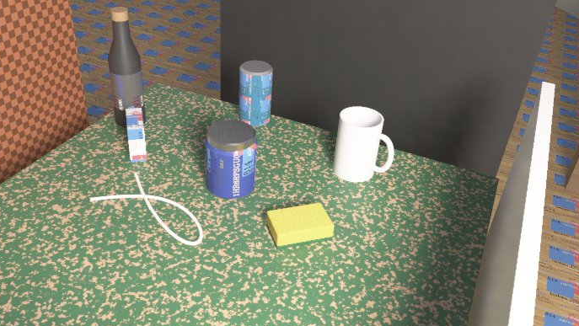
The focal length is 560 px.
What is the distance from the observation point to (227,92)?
161.2cm

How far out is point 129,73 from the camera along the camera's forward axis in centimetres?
104.5

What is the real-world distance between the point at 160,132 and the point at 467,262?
622mm

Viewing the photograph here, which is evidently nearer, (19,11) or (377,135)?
(377,135)

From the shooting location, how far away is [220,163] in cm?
89.6

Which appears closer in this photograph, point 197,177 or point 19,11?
point 197,177

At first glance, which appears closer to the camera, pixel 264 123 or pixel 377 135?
pixel 377 135

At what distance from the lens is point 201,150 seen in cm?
106.0

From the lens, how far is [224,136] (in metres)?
0.895

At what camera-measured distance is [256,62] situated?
1115mm

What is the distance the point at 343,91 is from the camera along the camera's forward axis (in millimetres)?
1457

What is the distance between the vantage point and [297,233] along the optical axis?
84.2 centimetres

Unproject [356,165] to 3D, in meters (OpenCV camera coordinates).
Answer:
(0.118, 0.004, 0.988)

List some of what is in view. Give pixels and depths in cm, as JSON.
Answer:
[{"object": "sponge", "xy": [299, 226], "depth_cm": 85.1}, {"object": "bottle", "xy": [125, 68], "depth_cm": 103.7}, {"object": "box", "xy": [136, 135], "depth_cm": 98.1}]

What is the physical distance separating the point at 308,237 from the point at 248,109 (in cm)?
36.4

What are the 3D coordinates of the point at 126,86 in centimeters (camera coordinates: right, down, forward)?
(-31.0, -14.6, 105.7)

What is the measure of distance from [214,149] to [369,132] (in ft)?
0.873

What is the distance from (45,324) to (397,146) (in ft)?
3.297
